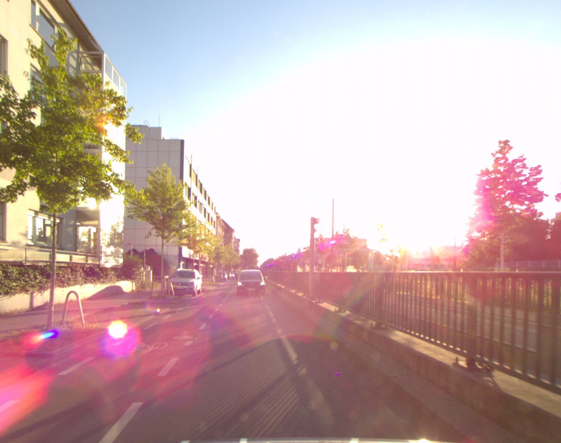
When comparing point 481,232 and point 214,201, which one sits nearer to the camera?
point 481,232

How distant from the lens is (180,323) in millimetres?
9850

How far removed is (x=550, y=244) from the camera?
75336 mm

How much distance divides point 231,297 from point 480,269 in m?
58.4

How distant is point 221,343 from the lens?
706 centimetres

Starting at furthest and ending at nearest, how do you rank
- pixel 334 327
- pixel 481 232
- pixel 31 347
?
pixel 481 232 → pixel 334 327 → pixel 31 347

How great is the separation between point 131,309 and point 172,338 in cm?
616

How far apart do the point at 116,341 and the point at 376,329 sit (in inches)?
230

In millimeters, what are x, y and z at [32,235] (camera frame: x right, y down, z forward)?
(-10631, 536, 12979)

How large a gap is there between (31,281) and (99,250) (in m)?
5.79

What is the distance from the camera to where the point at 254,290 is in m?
21.0

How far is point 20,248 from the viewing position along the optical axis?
11919mm

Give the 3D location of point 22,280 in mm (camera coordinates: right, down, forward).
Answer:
(-8770, 1953, 10037)

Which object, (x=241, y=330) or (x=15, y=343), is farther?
(x=241, y=330)

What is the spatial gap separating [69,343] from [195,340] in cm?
272

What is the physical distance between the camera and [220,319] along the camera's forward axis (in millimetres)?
10803

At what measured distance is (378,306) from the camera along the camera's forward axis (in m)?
5.83

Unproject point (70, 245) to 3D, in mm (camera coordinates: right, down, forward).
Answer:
(-10644, 1153, 15495)

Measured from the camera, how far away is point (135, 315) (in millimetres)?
11053

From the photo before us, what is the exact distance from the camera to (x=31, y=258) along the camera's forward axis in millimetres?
10717

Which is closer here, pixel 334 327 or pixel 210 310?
pixel 334 327

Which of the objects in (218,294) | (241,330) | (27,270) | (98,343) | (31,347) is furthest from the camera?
(218,294)

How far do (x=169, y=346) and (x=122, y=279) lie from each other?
1336cm
